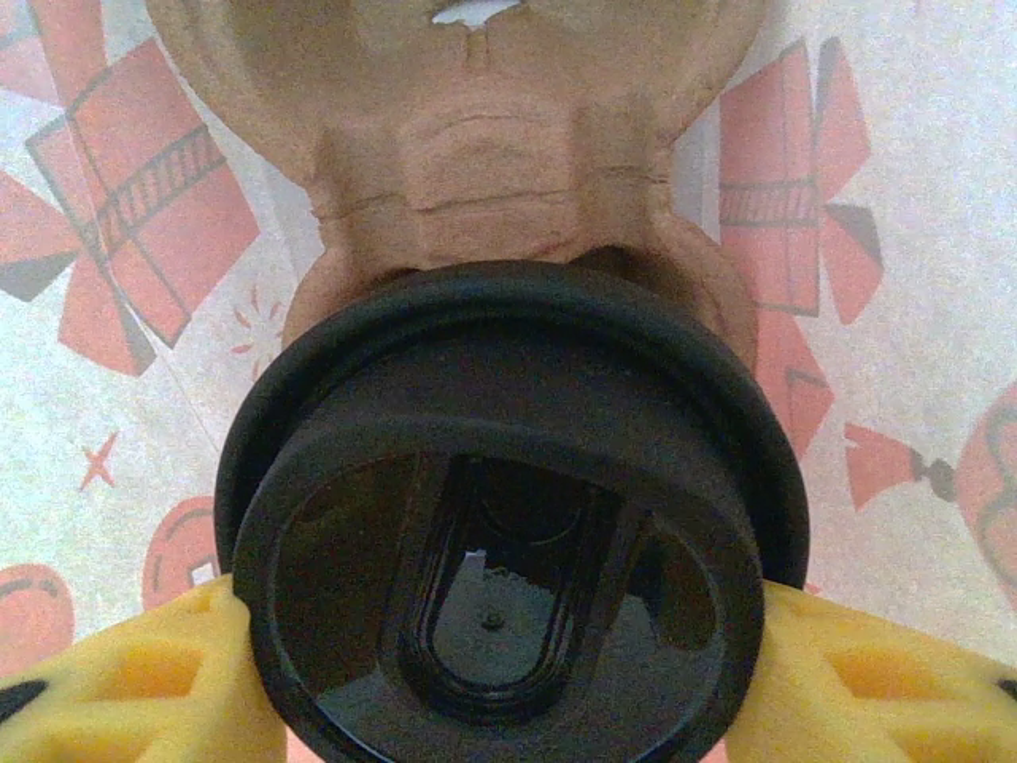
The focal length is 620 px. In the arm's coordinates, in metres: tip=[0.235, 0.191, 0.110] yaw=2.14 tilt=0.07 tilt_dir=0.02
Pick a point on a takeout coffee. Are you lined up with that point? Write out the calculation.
Takeout coffee: pixel (509, 477)
Spot straight below the gripper: (517, 610)
Error right in the picture: about -0.001 m
Error up in the picture: about 0.029 m
Picture right, in the arm's axes = (cos(yaw), sin(yaw)) = (cos(2.14), sin(2.14)) = (-0.539, 0.842)
Picture up, in the arm's axes = (-sin(yaw), cos(yaw)) = (-0.842, -0.539)
Move = error right * picture right + error up * picture up = -0.001 * (-0.539, 0.842) + 0.029 * (-0.842, -0.539) = (-0.024, -0.016) m
Target = tip + move = (0.235, 0.191) + (-0.024, -0.016) = (0.211, 0.175) m
Distance to move = sqrt((-0.024)^2 + (-0.016)^2) = 0.029 m
Lined up (within 0.02 m)? 0.029 >= 0.02, so no
